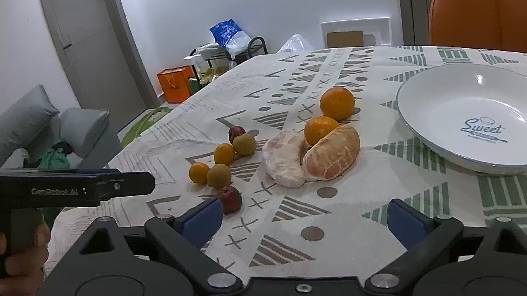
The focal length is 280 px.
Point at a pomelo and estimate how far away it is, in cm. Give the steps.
Pixel: (332, 155)
Opposite edges: (320, 140), (344, 172)
Size in the image = sqrt((344 - 320)^2 + (172 - 140)^2) = 40 px
Physical size: about 3.8 cm
Distance from the camera = focal length * physical size / size in the image = 280 * 3.8 / 40 = 26.6 cm
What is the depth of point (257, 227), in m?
0.225
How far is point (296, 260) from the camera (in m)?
0.191
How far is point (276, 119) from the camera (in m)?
0.367
